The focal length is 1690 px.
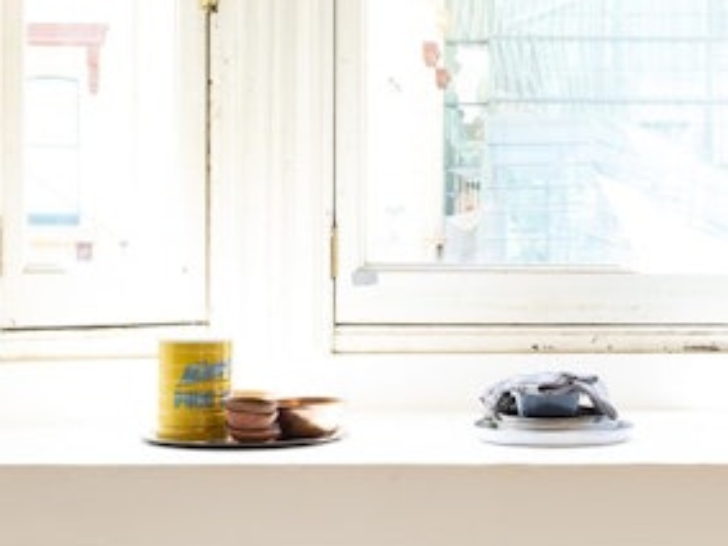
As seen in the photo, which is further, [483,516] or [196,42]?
[196,42]

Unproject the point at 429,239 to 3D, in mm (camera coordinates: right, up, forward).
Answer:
(105, 53, 2690)

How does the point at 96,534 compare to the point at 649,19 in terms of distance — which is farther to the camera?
the point at 649,19

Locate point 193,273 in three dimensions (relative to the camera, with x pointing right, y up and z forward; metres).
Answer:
(-0.26, 0.00, 2.66)

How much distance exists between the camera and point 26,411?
8.45 ft

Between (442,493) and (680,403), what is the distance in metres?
0.61

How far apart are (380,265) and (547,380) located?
1.44ft

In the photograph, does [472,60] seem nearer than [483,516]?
No

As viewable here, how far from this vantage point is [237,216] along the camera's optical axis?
105 inches

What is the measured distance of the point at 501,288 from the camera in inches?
105

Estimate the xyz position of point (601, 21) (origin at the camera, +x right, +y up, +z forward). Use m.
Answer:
(0.38, 0.40, 2.65)

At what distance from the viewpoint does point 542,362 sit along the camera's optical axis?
105 inches

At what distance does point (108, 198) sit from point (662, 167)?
33.8 inches

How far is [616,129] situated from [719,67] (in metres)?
0.19

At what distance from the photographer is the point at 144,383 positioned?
2.65 meters

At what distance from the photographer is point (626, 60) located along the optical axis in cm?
264

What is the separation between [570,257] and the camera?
2.67 metres

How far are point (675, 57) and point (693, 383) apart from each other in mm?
517

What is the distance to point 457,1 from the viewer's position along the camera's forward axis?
2676mm

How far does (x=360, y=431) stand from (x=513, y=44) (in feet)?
2.19

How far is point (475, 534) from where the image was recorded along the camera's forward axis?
2.18 m
